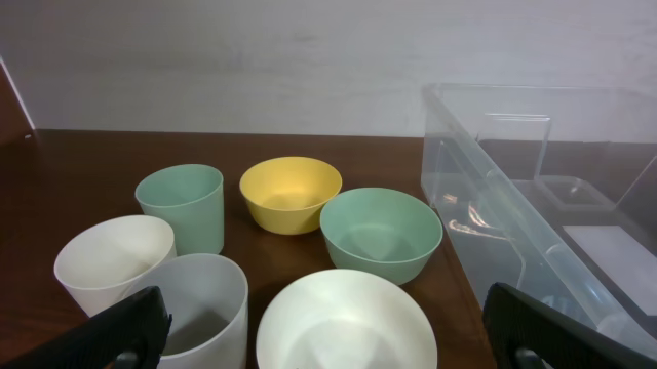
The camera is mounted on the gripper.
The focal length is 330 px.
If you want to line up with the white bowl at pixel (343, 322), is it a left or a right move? right
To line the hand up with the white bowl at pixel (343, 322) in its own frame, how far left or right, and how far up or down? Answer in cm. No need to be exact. 1 cm to the right, 15 cm down
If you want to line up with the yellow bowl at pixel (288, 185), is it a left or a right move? left
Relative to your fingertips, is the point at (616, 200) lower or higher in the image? higher
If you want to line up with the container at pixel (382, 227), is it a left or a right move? right
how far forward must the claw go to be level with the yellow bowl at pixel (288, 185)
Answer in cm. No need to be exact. around 33 cm
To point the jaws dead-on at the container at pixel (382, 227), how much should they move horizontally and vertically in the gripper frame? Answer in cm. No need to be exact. 6 cm to the right, 14 cm down
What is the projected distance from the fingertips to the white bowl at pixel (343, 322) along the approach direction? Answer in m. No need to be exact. around 0.13 m
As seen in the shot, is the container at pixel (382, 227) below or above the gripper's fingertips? above
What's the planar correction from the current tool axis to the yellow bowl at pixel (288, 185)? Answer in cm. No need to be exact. 5 cm to the left, 12 cm down
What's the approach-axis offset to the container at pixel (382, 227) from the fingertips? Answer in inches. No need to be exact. around 10 in
